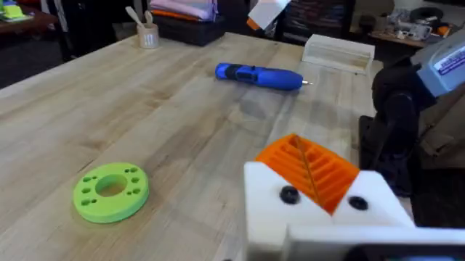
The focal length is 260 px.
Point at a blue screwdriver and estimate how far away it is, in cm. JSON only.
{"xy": [278, 79], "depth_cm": 59.7}
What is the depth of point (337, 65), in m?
0.751
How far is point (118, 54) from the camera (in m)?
0.717
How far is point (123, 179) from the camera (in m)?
0.350
